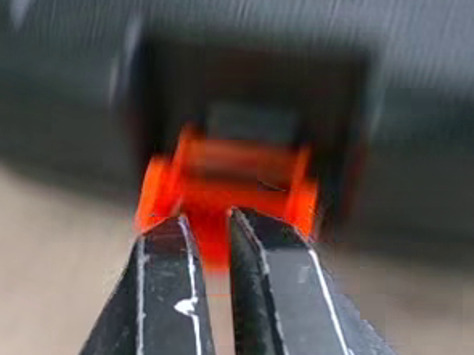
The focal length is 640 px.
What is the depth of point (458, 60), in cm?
9.0
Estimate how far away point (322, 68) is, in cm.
9.8
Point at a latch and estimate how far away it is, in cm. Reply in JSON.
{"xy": [227, 187], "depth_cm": 10.9}
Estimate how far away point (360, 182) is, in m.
0.11
